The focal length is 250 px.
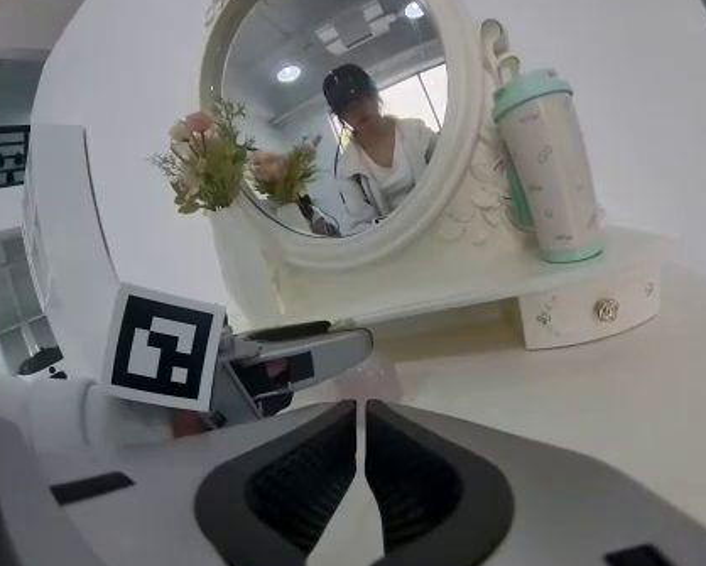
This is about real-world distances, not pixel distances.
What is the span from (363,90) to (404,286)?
1.066ft

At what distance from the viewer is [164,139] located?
51.6 cm

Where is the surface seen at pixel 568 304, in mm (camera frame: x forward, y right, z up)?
(211, 218, -23)

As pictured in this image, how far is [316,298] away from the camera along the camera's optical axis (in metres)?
0.452

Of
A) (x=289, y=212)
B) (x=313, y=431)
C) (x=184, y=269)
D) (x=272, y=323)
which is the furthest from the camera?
(x=184, y=269)

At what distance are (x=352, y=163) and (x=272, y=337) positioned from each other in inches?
12.02

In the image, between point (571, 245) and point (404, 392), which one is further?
point (404, 392)

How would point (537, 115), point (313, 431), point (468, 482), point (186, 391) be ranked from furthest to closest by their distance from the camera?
point (537, 115) > point (186, 391) > point (313, 431) > point (468, 482)

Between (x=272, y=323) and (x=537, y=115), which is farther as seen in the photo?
(x=272, y=323)

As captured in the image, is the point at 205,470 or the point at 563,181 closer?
the point at 205,470

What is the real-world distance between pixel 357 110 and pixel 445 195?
206mm

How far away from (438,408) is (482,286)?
138 millimetres

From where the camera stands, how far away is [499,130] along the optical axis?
0.275m

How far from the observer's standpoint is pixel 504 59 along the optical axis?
9.40 inches

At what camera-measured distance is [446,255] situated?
1.170 ft

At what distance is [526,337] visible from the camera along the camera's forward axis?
0.247m

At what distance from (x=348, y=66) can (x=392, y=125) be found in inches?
5.33

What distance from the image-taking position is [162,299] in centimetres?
12.4

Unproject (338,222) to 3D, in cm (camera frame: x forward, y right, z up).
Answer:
(43.0, -2.5, 10.4)

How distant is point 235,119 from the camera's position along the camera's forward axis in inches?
12.24

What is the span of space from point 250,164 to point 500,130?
460 mm

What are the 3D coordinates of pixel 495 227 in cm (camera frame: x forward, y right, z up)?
(32.0, 19.7, 7.7)

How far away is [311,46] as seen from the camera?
357 millimetres
